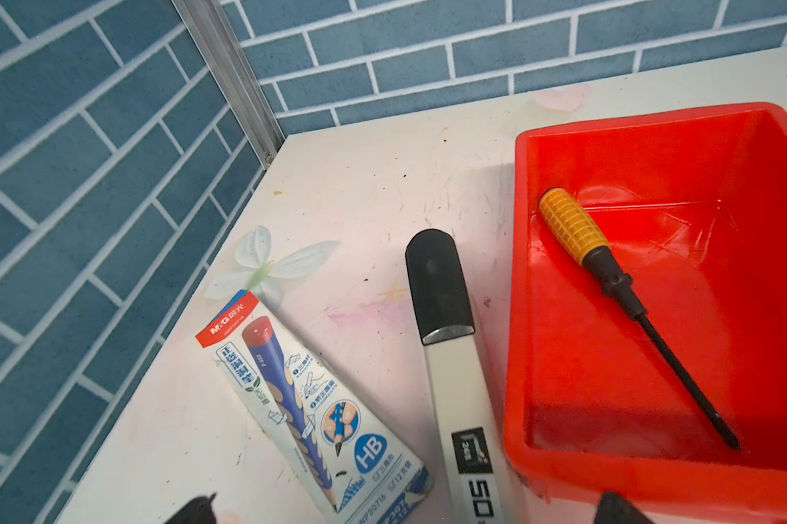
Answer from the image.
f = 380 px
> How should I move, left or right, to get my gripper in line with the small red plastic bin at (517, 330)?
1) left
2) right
2) right
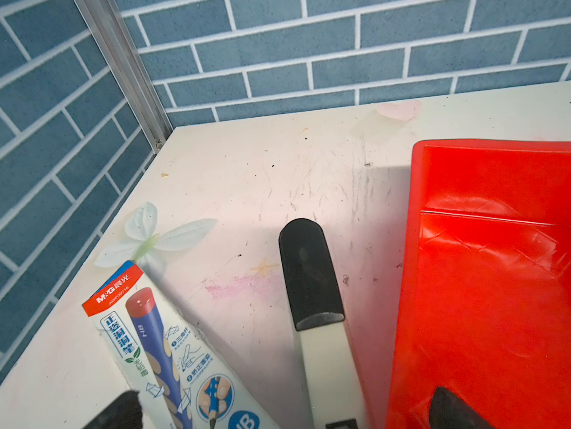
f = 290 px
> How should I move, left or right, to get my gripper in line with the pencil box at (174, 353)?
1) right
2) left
2) left
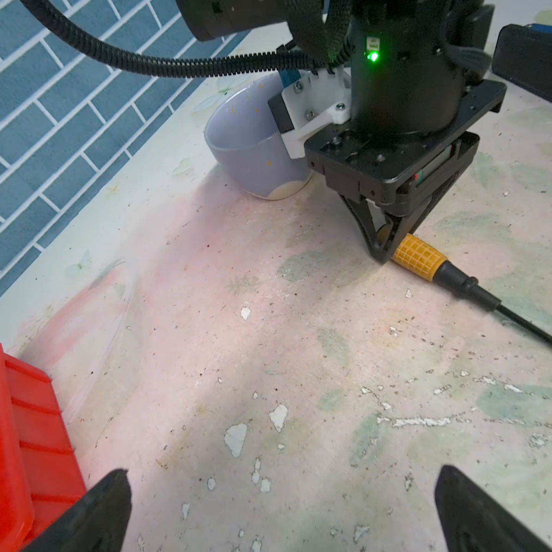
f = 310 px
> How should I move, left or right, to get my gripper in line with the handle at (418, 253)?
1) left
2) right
2) right
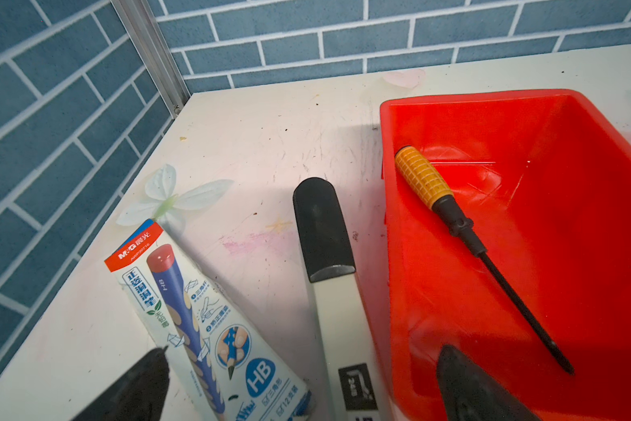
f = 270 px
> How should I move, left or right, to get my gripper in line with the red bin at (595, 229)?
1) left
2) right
2) right
